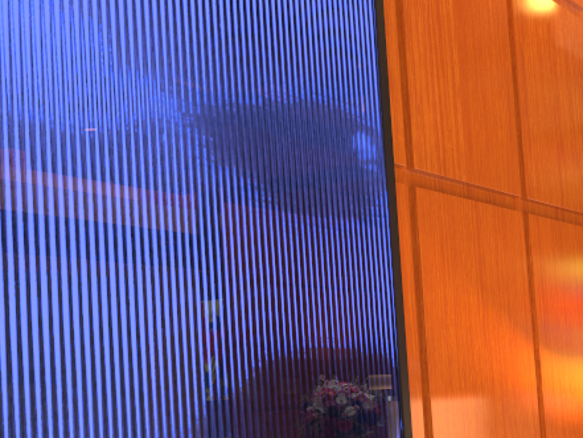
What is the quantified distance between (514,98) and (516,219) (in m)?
0.42

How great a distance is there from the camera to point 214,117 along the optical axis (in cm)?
237

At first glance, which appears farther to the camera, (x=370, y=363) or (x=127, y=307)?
(x=370, y=363)

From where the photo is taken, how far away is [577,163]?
4357 mm

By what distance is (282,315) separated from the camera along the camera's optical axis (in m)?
2.49

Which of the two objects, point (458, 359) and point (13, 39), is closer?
point (13, 39)

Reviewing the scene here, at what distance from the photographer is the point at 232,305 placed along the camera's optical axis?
2.34 m

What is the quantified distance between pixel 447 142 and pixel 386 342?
795 mm

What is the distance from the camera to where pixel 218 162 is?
237 cm

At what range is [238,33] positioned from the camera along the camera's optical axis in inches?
97.9

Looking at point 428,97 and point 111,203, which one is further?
point 428,97

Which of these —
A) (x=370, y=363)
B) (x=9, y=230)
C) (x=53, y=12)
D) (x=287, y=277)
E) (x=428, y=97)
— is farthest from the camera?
(x=428, y=97)

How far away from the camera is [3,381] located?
1.79 m

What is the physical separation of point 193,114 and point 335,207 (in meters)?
0.55

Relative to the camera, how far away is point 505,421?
355 cm

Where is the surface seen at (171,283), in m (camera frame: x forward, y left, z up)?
(2.18, 0.22, -0.12)

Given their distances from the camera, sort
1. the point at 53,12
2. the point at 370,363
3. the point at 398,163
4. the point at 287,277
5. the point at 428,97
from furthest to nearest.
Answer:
the point at 428,97
the point at 398,163
the point at 370,363
the point at 287,277
the point at 53,12

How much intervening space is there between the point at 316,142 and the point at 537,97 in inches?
63.2

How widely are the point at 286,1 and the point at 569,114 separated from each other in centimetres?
196

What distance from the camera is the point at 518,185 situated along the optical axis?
12.7ft

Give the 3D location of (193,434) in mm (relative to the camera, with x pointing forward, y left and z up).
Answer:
(2182, 183, -405)

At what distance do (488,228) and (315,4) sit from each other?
3.68ft

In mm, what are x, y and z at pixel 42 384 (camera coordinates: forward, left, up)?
(1860, 402, -268)
